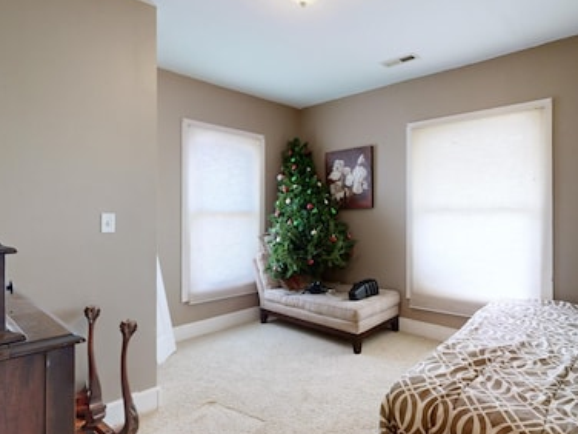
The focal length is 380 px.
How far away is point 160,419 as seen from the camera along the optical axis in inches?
93.0

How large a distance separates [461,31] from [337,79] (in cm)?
132

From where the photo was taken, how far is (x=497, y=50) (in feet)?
9.44

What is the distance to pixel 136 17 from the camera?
2.45 metres

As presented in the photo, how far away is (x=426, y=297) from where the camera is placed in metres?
3.51

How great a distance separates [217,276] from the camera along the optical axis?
4.05m

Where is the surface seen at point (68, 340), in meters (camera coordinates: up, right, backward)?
(-0.25, -0.43, -0.84)

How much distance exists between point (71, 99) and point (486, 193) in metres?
3.01

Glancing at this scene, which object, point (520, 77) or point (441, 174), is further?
point (441, 174)

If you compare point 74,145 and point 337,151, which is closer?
point 74,145

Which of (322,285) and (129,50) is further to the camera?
(322,285)

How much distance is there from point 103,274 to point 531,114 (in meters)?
3.21

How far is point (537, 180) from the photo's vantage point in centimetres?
279

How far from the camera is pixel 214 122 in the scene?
399 cm

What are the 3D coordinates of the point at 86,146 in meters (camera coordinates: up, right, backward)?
(0.39, -1.08, -2.28)

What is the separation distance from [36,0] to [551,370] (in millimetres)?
3008

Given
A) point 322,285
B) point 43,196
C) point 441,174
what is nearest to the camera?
point 43,196

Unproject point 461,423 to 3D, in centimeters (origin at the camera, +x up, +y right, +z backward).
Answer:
(-71, 60, -126)

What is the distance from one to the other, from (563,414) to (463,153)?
8.19 ft

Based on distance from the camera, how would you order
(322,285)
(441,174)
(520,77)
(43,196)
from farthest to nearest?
(322,285) → (441,174) → (520,77) → (43,196)

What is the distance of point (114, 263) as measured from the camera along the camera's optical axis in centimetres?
239

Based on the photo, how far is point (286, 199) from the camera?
13.5ft

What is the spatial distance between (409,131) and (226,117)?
6.15ft
